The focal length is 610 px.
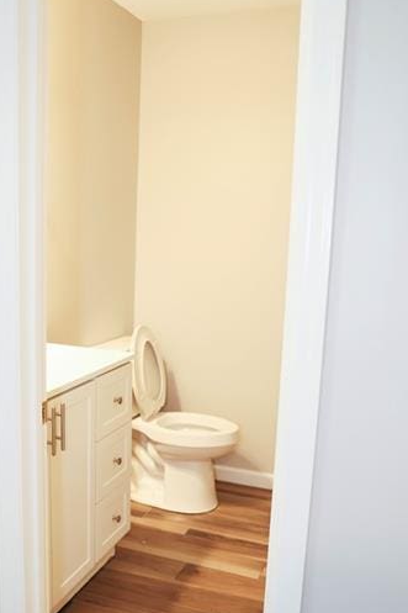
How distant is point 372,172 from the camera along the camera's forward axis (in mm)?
1195

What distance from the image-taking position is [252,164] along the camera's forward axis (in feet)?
11.2

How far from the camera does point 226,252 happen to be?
351 cm

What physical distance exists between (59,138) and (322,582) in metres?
2.28

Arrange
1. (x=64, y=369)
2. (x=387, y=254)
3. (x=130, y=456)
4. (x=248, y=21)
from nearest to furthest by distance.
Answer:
1. (x=387, y=254)
2. (x=64, y=369)
3. (x=130, y=456)
4. (x=248, y=21)

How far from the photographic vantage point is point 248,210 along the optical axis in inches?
136

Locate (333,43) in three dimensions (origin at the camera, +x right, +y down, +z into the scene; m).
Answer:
(0.24, -0.49, 1.18)

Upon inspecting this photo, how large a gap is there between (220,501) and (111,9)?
267cm

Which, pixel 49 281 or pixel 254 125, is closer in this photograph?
pixel 49 281

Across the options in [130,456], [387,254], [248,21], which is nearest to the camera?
[387,254]

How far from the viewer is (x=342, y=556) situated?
1.29 m

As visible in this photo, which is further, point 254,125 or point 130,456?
point 254,125

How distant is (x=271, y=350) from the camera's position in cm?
346

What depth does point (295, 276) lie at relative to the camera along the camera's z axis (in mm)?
1268

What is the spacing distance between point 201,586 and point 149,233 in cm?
202

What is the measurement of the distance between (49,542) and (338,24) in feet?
5.83

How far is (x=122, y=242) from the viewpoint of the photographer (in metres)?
3.52

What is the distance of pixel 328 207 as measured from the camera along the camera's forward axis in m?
1.21

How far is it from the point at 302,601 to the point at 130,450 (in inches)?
58.5

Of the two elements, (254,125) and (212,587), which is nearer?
(212,587)

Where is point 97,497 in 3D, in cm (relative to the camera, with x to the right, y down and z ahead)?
(-43, 77, 238)

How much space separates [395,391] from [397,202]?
367mm

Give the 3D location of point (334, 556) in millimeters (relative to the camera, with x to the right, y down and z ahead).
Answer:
(281, 539, 1293)
